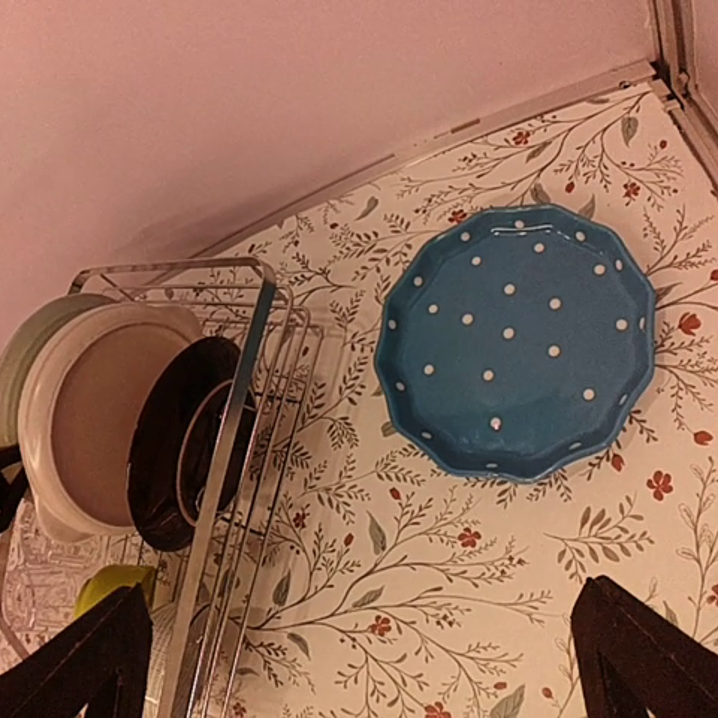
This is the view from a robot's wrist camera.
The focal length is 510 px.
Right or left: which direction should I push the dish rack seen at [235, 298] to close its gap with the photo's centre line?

right

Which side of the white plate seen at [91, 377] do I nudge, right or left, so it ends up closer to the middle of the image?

left

